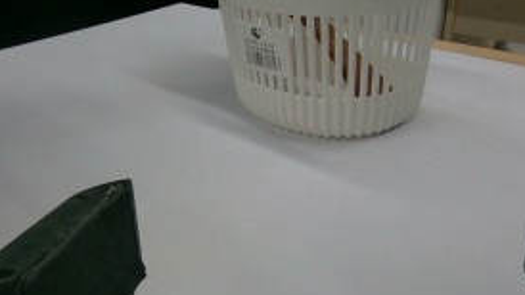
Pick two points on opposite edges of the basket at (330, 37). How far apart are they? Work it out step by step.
Actual span ≈ 13.6 cm
Opposite edges: (228, 49), (431, 39)
Span in the image = √((431 - 228)² + (49 - 39)²) = 203 px
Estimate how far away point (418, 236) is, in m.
0.202
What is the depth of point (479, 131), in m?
0.284
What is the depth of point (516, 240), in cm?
19.6
